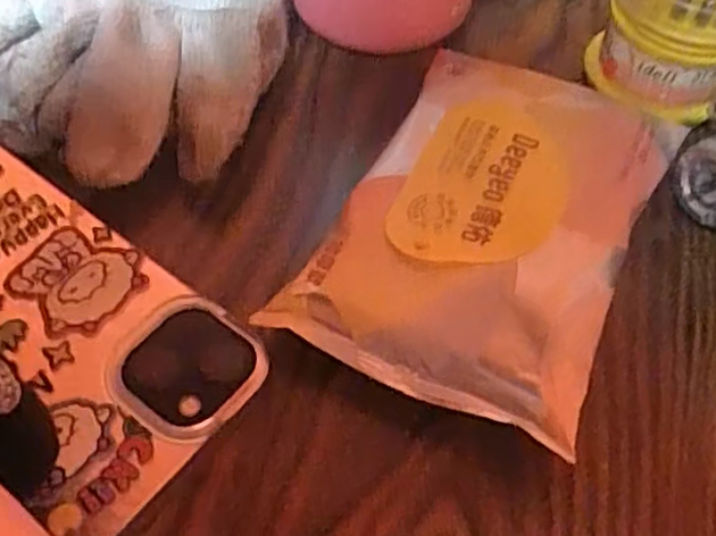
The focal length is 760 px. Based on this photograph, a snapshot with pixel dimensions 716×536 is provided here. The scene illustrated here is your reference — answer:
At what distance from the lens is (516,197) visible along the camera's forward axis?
0.22 meters

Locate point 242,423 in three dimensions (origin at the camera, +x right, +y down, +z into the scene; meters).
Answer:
(-0.030, 0.040, 0.198)

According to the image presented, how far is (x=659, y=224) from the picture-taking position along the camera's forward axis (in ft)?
0.82

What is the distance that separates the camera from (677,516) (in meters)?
0.20

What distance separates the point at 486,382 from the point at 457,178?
64 mm

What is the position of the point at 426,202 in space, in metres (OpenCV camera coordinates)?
(0.020, -0.019, 0.224)

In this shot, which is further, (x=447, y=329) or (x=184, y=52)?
(x=184, y=52)

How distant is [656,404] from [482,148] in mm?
91

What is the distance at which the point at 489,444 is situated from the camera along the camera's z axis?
208 mm

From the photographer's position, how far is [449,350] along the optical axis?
7.94 inches

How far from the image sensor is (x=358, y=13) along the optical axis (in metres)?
0.26

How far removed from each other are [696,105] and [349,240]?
5.23 inches

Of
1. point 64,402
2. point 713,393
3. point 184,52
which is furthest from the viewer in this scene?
point 184,52

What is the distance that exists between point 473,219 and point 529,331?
0.04 metres

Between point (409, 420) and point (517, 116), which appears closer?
point (409, 420)

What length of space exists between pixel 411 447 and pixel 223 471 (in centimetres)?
5.0

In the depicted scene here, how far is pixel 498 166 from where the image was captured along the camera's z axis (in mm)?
230

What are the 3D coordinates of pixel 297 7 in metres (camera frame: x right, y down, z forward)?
(-0.021, -0.089, 0.261)

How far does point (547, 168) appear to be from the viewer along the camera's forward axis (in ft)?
0.76

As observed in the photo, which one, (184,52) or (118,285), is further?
(184,52)

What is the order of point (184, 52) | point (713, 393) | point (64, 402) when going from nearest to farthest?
point (64, 402)
point (713, 393)
point (184, 52)

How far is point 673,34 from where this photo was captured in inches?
9.40

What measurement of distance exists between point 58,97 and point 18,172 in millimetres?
27
